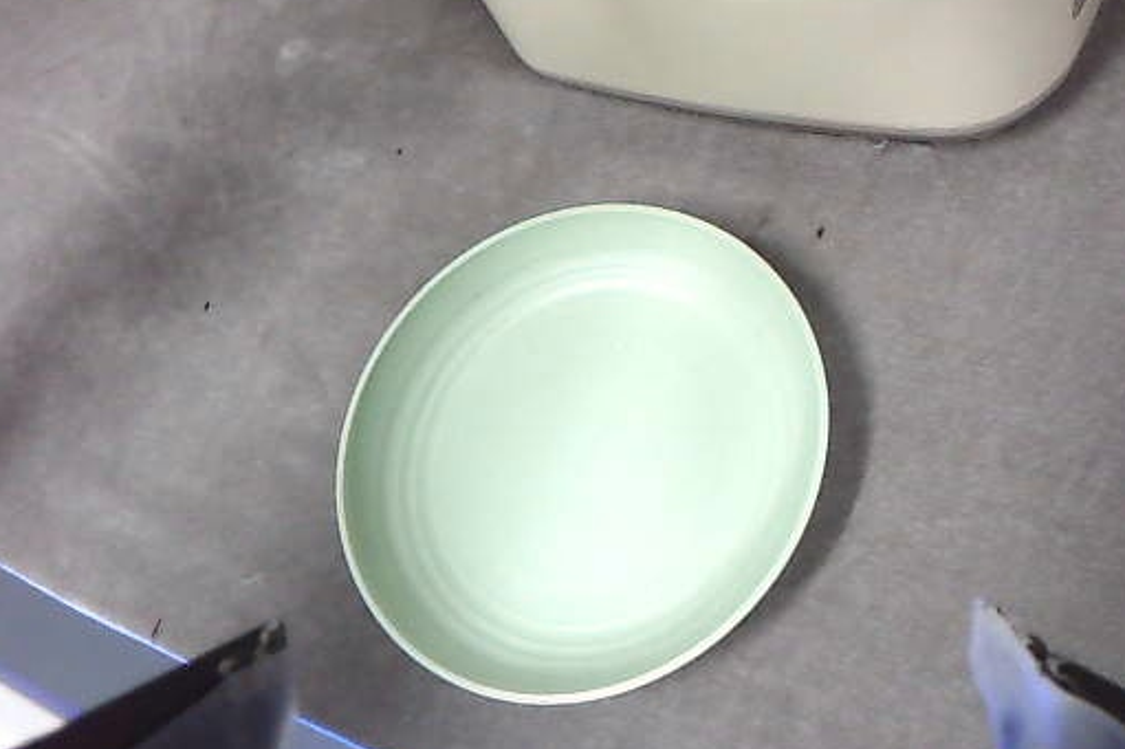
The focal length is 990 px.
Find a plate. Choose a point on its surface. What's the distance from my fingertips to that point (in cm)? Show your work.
Where the fingertips would meet: pixel (644, 649), depth ≈ 13.4 cm
Plate: pixel (584, 450), depth ≈ 38.8 cm
Ahead = object depth − fingertip depth = 38.8 − 13.4 = 25.4 cm
Right of the fingertips ≈ -2.4 cm
Down from the fingertips ≈ -2.9 cm
Total distance = √(ahead² + right² + down²) = √(25.4² + (-2.4)² + (-2.9)²) = 25.7 cm
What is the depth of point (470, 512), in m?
0.40
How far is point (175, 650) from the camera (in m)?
0.43
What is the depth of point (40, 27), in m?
0.60
